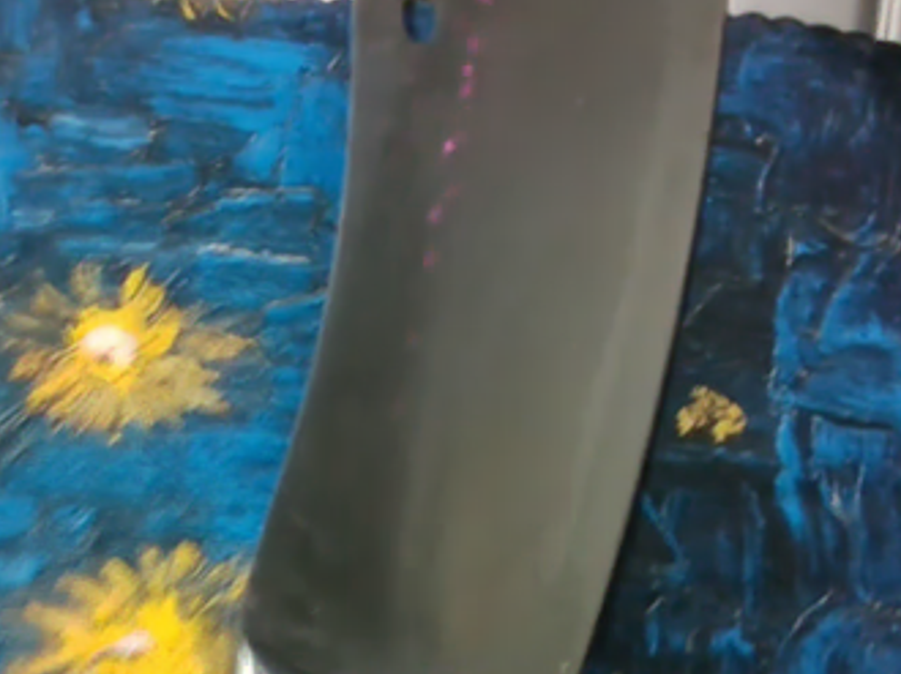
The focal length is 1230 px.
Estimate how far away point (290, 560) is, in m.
0.286
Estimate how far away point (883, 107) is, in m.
0.287
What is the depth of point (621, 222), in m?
0.287
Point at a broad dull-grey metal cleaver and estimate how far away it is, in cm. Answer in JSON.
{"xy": [533, 88], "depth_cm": 28.4}
